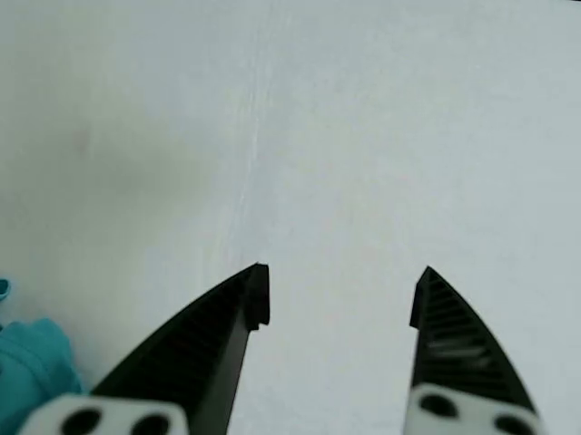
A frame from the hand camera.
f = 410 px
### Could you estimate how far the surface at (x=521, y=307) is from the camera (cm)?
26.2cm

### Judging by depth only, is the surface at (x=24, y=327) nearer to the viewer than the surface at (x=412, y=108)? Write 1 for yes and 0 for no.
1

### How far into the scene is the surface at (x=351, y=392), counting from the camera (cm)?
25.0cm

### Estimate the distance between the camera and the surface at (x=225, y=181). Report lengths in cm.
27.3cm

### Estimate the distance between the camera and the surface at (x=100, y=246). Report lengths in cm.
26.3cm

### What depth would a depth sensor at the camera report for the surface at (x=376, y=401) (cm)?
25.0cm

